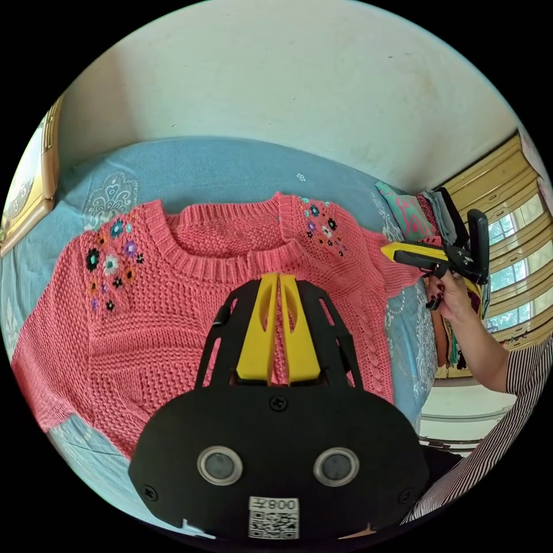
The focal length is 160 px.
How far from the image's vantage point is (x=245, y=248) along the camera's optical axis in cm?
23.7

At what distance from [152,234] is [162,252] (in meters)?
0.030

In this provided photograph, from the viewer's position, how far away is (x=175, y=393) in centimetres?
14.3

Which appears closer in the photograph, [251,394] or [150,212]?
[251,394]

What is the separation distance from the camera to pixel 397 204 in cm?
59.0

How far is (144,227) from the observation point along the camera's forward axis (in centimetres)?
16.8

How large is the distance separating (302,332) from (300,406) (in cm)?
3.8

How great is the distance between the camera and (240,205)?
0.855 feet

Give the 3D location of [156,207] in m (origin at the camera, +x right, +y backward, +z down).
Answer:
(-0.180, -0.183, -0.109)

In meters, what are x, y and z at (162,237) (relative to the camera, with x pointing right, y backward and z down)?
(-0.157, -0.180, -0.060)

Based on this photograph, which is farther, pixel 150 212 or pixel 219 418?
pixel 150 212

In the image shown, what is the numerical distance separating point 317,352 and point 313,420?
0.106 feet

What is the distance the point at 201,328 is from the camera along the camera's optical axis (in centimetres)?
18.2

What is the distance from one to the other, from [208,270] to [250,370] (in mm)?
168

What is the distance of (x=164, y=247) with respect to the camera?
182 millimetres

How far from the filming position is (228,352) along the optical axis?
2.71 inches

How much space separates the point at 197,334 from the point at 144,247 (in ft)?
0.443

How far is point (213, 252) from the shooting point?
0.219 m

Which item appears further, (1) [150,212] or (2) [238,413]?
(1) [150,212]

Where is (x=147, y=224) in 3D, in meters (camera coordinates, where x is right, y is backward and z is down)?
(-0.182, -0.172, -0.079)
